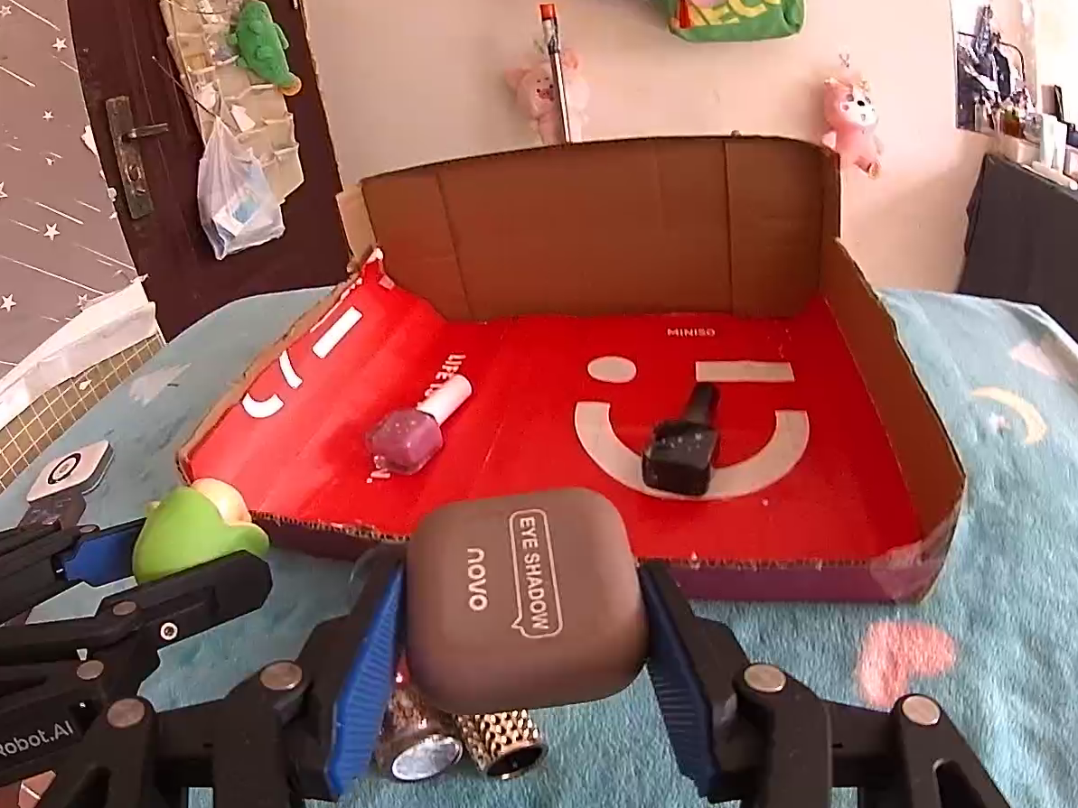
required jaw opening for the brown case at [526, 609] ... 4.5 centimeters
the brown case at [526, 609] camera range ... 10.0 centimeters
